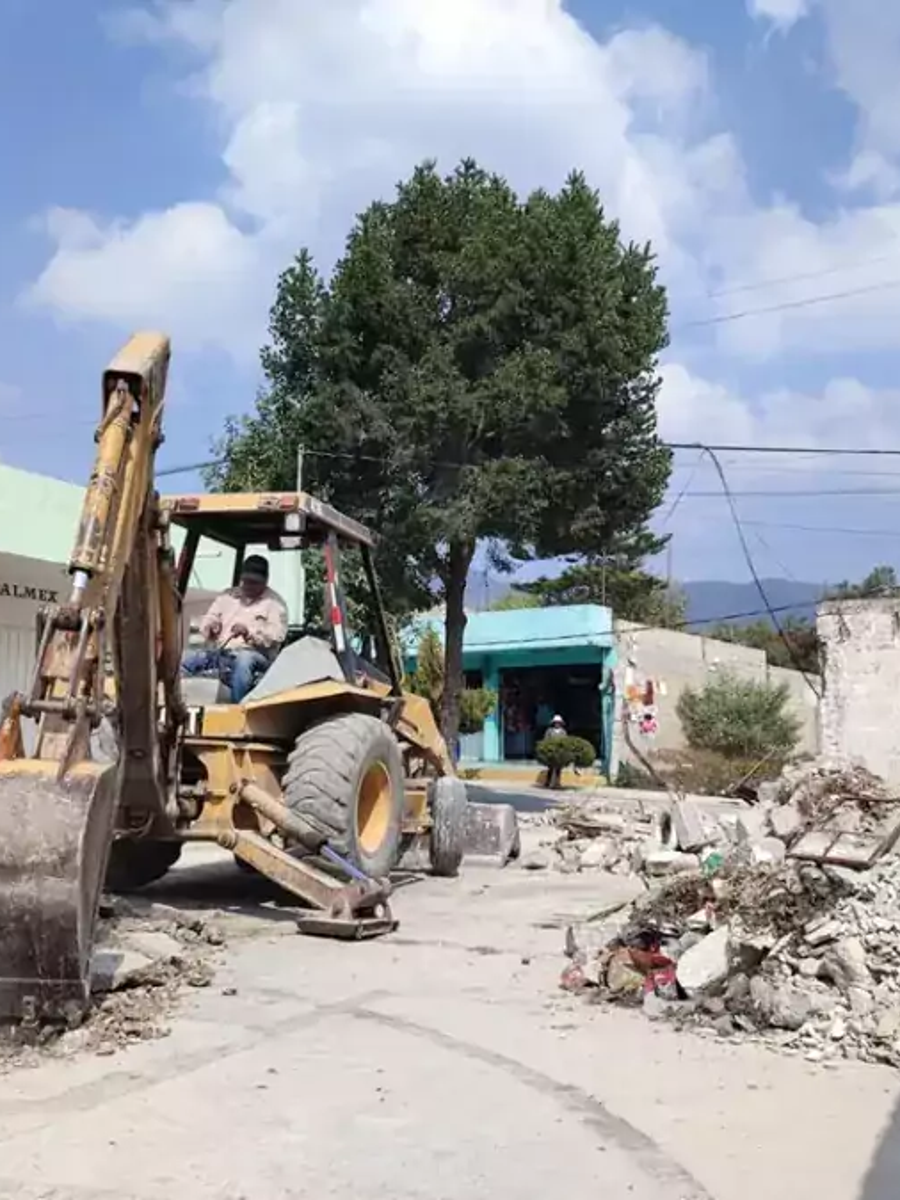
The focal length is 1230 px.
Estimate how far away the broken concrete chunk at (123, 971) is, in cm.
574.2
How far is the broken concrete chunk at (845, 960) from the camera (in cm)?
557.0
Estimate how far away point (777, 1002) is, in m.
5.395
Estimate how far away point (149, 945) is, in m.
6.502
